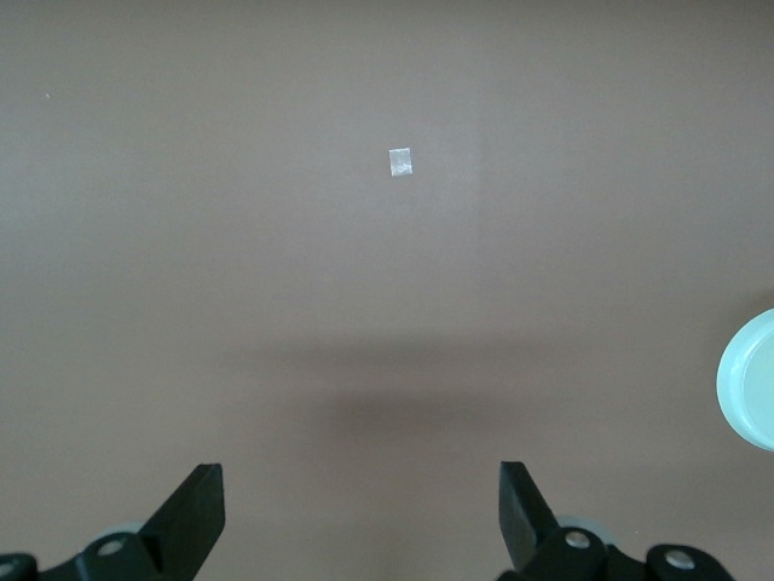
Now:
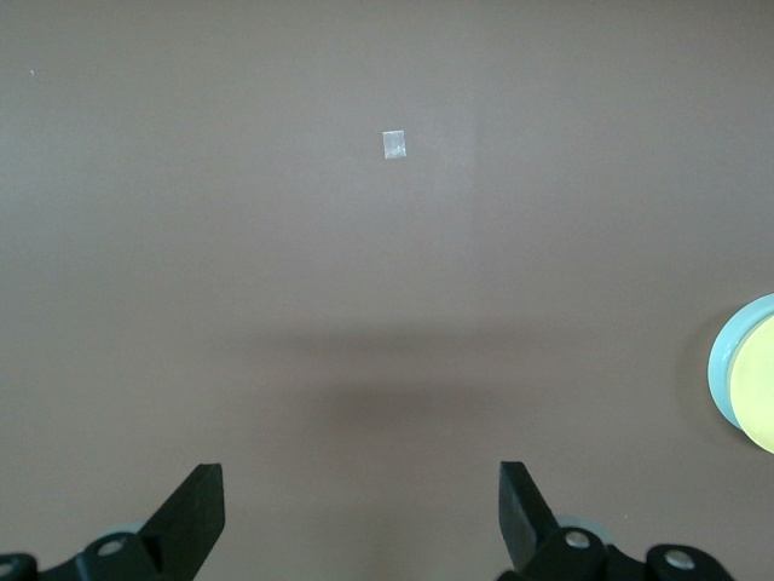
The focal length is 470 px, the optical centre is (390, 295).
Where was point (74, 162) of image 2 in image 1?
[87, 182]
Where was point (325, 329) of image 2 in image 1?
[334, 345]
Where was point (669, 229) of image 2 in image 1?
[675, 242]
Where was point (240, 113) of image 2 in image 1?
[248, 132]
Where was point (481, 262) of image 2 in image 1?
[488, 276]
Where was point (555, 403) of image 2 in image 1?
[564, 417]
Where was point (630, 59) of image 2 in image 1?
[633, 76]
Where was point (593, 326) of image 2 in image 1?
[600, 339]
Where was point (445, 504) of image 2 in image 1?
[454, 519]
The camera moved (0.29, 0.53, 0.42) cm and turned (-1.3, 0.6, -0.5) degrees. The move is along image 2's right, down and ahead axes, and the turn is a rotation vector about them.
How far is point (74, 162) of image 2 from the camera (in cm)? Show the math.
Same point in image 1: (87, 182)
Lens distortion: small
Without the rotation = (87, 182) rotated by (1.3, -0.6, 0.5) degrees = (79, 167)
Shift in x = 79 − 74 = 5 px, too small to triangulate
Depth ≈ 54.6 cm
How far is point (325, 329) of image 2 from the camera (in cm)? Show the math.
Same point in image 1: (334, 345)
Lens distortion: small
Without the rotation = (334, 345) rotated by (1.3, -0.6, 0.5) degrees = (329, 334)
Shift in y = 334 − 329 = 5 px, too small to triangulate
Depth ≈ 56.5 cm
